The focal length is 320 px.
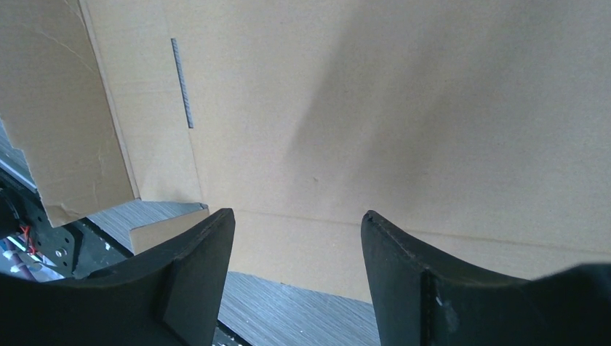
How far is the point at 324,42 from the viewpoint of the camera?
17.0 cm

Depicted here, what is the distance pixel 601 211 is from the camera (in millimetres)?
150

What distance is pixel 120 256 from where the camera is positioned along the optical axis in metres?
0.315

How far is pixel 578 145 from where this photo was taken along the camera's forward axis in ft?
0.474

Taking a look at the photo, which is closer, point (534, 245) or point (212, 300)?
point (212, 300)

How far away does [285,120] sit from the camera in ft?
0.638

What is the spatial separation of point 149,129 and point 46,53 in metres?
0.076

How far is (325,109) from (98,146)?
179mm

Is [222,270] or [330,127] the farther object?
[330,127]

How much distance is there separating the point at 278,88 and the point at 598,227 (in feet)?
0.591

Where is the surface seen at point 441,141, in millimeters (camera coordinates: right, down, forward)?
(71, -17, 166)

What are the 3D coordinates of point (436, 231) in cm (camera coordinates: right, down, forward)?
(7.7, 3.4, 18.4)

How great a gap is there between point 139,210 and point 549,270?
0.998 ft

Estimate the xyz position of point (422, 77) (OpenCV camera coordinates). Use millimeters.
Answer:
(59, -48, 158)

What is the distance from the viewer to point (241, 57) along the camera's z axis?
19.0 centimetres

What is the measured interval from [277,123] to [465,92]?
0.105 meters

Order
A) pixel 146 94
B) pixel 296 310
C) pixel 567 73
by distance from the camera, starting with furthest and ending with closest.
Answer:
pixel 296 310 → pixel 146 94 → pixel 567 73

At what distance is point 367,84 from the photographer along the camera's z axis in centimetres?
16.9

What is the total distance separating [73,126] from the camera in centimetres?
22.0

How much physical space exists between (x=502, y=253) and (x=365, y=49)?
0.442 feet

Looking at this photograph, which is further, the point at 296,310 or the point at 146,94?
the point at 296,310

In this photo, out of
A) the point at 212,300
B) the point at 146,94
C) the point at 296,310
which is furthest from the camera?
the point at 296,310

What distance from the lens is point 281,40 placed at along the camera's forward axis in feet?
0.584
